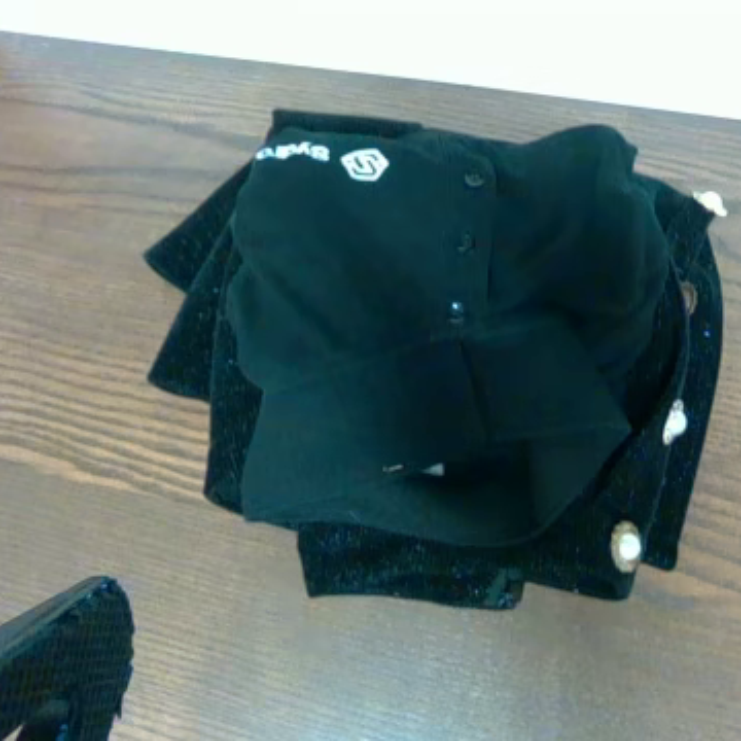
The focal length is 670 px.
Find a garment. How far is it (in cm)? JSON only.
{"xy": [523, 227], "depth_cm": 35.4}
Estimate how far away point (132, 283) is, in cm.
46.1
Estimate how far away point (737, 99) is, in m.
0.479
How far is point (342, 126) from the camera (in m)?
0.446
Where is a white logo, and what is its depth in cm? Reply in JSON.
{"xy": [363, 163], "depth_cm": 35.4}
